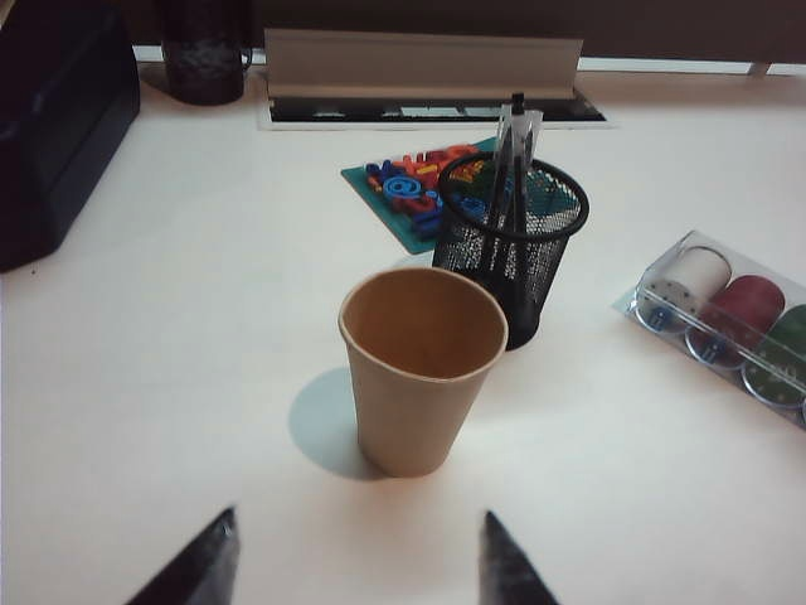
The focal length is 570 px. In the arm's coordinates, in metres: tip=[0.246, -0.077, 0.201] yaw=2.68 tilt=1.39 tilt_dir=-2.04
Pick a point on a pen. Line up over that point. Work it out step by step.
Pen: pixel (516, 112)
Spot straight below the gripper: below the picture
Offset right in the picture ≈ 0.067 m
Offset up in the picture ≈ 0.281 m
Picture right, in the arm's axes = (cos(yaw), sin(yaw)) = (cos(2.68), sin(2.68)) = (-0.895, 0.445)
Picture up, in the arm's axes = (-sin(yaw), cos(yaw)) = (-0.445, -0.895)
Move = offset right · picture right + offset up · picture up = 0.067 · (-0.895, 0.445) + 0.281 · (-0.445, -0.895) = (-0.185, -0.222) m
New position = tip + move = (0.246, -0.077) + (-0.185, -0.222) = (0.061, -0.299) m
Distance to move = √((-0.185)² + (-0.222)²) = 0.289 m
Lined up before the move (within 0.02 m)? 0.289 ≥ 0.02, so no
